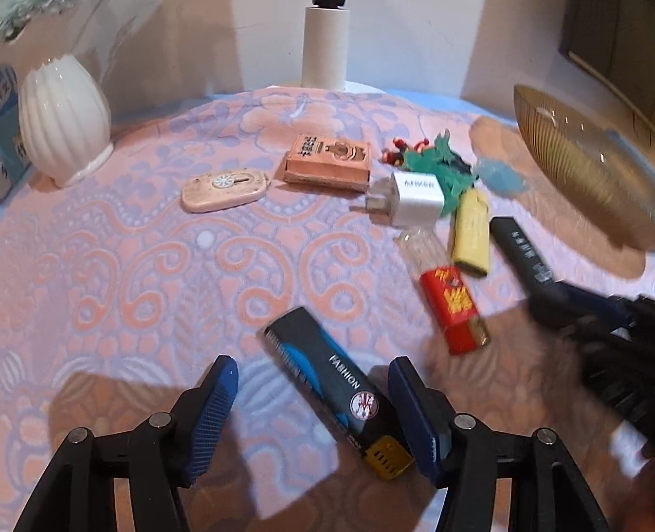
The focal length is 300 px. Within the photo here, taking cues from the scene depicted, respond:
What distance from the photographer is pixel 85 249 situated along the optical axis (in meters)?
0.15

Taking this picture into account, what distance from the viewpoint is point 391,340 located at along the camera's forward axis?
0.13 meters

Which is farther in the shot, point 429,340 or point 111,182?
point 111,182

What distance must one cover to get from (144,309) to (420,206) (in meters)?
0.16

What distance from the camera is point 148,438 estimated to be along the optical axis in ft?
0.19

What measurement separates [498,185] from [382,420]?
0.684 feet

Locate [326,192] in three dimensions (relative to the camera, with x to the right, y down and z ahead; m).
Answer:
(-0.001, -0.048, 0.192)

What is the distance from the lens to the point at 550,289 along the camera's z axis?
0.14m

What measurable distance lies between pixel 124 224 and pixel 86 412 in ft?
0.39

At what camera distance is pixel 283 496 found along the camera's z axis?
0.09 meters

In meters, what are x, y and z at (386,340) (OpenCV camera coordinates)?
(0.027, 0.033, 0.130)

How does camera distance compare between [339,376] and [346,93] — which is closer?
[339,376]

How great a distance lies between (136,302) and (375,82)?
40.8 centimetres

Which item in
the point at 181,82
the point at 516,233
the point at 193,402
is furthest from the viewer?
the point at 181,82

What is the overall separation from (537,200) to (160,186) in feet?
1.02

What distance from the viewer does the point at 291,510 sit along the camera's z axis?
0.267 ft

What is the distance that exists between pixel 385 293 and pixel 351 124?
0.15 meters

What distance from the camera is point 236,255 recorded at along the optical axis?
0.15 meters

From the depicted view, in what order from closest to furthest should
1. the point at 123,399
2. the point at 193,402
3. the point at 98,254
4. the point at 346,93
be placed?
the point at 193,402 < the point at 123,399 < the point at 98,254 < the point at 346,93

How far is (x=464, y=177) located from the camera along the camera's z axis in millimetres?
170

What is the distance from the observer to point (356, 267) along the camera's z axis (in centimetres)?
15.4

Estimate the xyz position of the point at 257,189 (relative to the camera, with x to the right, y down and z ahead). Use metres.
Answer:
(-0.043, -0.048, 0.179)

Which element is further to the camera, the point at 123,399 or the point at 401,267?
the point at 401,267
